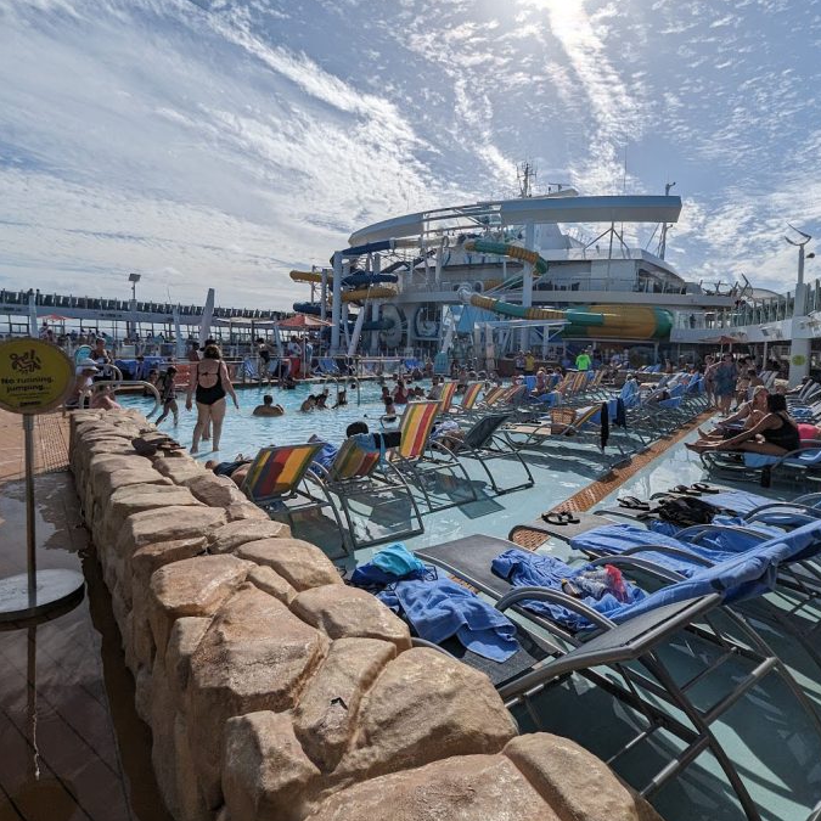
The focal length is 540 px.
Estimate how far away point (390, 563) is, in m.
2.828
